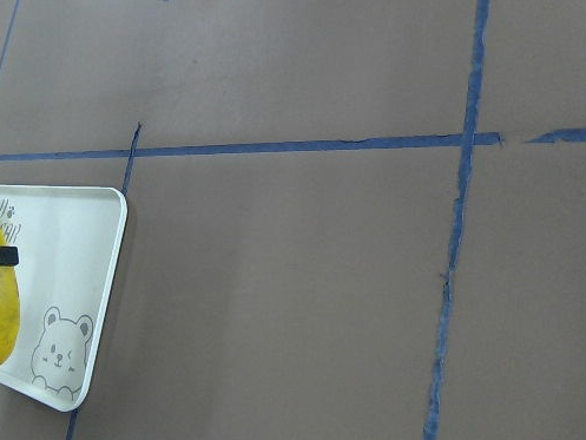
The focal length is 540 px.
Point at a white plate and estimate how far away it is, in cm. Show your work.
Pixel: (65, 228)
Opposite edges: (8, 384), (52, 186)
Apparent size = √((52 − 8)² + (384 − 186)²) = 203 px
Real size ≈ 26.8 cm
Distance from the camera = focal length × real size ÷ apparent size = 540 × 26.8 ÷ 203 = 71.3 cm
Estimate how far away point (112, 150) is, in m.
0.70
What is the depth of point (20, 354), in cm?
71.4
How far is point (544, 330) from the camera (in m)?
0.37
